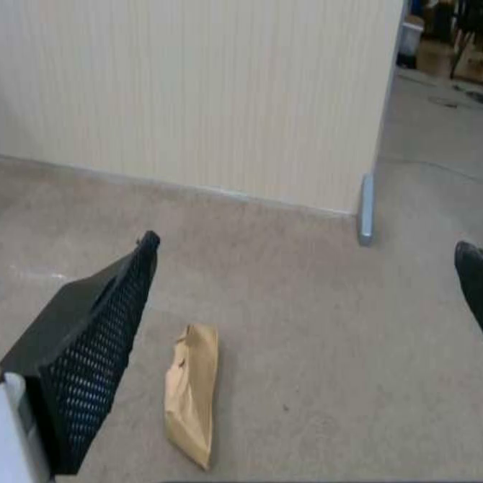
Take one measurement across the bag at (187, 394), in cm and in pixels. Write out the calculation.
Real size: about 7.7 cm
Endpoints: (164, 393), (214, 397)
Apparent size = sqrt((214 - 164)^2 + (397 - 393)^2) = 50 px
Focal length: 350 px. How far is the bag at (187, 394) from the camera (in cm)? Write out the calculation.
Depth = focal length * real size / apparent size = 350 * 7.7 / 50 = 53.9 cm
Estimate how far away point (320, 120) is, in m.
1.023
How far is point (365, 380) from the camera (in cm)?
66.2
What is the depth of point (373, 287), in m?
0.878
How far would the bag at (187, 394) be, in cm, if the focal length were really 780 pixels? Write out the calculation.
Depth = focal length * real size / apparent size = 780 * 7.7 / 50 = 120.1 cm
